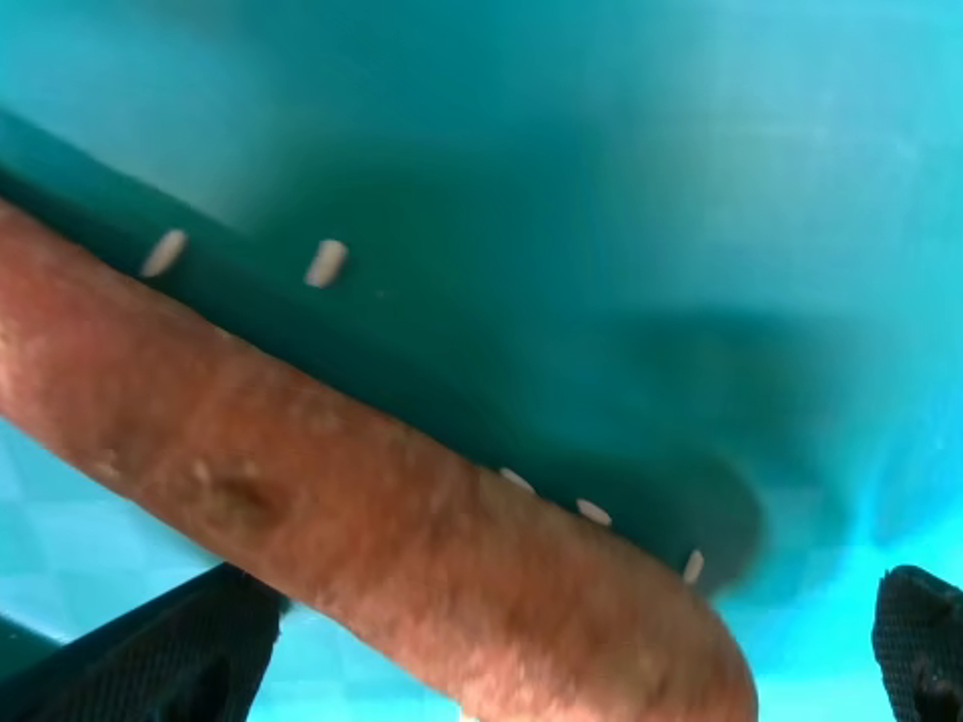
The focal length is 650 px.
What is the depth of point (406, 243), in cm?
7.7
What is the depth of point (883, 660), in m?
0.10
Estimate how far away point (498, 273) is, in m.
0.08
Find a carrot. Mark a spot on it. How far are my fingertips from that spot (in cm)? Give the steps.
Where the fingertips would meet: pixel (570, 593), depth ≈ 9.5 cm
Carrot: pixel (498, 592), depth ≈ 7.8 cm
Ahead = object depth - fingertip depth = 7.8 - 9.5 = -1.7 cm
Right of the fingertips ≈ -0.9 cm
Down from the fingertips ≈ -0.6 cm
Total distance = sqrt(ahead^2 + right^2 + down^2) = sqrt((-1.7)^2 + (-0.9)^2 + (-0.6)^2) = 2.0 cm
